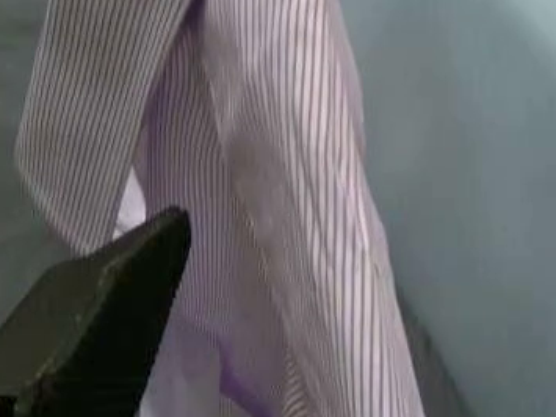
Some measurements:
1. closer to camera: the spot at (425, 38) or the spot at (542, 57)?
The spot at (542, 57).
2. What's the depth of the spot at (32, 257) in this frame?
Around 62.3 centimetres.
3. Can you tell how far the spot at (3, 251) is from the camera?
Around 62.6 centimetres.
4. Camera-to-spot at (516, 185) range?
Around 59.9 centimetres.
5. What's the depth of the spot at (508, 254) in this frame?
Around 61.5 centimetres.
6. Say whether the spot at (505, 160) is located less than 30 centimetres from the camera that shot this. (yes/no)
No.
